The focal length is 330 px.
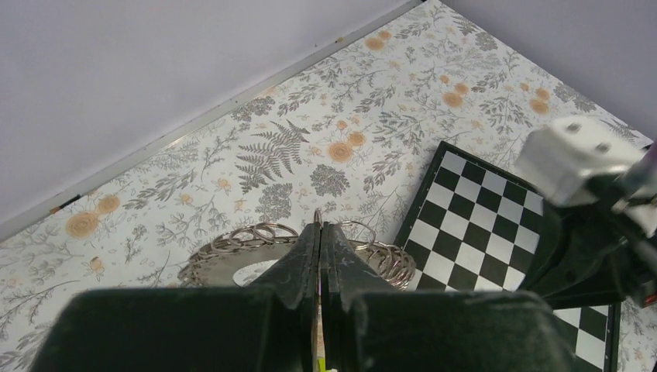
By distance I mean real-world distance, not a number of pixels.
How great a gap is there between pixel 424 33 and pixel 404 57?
0.335 feet

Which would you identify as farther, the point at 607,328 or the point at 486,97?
the point at 486,97

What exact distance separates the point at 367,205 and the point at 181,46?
349mm

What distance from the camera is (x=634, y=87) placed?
0.65m

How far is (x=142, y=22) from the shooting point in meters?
0.40

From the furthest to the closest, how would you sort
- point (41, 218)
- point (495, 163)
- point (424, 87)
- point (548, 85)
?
point (548, 85) > point (424, 87) > point (495, 163) > point (41, 218)

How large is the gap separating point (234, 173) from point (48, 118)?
9.18 inches

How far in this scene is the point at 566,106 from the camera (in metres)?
0.67

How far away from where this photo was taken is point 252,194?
503 mm

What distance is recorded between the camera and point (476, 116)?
2.064 feet

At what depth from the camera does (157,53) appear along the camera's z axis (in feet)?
1.44

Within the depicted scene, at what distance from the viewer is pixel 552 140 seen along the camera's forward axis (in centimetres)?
17.8

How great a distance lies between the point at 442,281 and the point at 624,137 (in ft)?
1.72

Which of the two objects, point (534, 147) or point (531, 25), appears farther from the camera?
point (531, 25)

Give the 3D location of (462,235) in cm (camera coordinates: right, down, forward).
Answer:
(19.3, 6.6, 48.3)

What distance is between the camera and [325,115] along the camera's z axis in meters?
0.59

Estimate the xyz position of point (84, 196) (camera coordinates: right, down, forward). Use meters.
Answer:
(-0.352, 0.010, 0.473)
